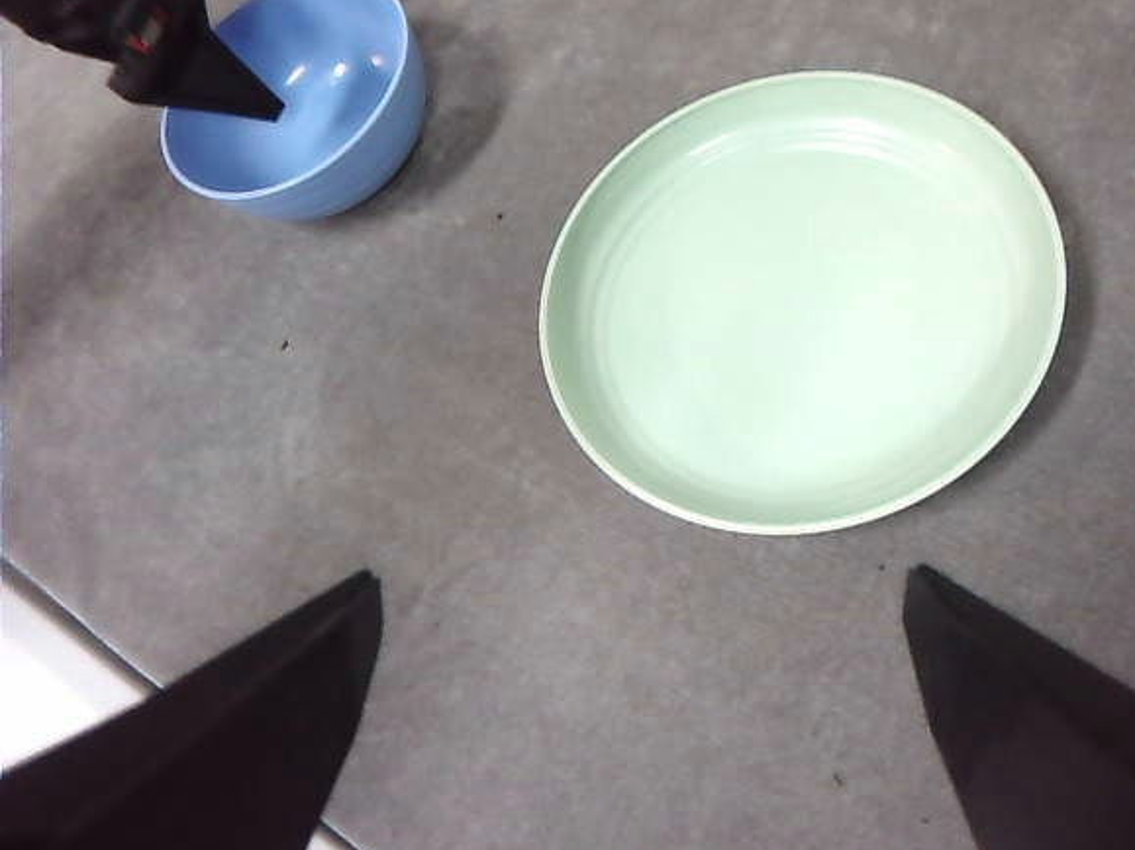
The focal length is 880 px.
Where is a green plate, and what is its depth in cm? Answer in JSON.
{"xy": [808, 284], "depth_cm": 36.1}
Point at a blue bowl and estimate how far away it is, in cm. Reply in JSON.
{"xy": [324, 36], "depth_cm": 47.7}
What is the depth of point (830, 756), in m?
0.295
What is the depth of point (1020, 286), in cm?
32.6
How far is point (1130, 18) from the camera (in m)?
0.375
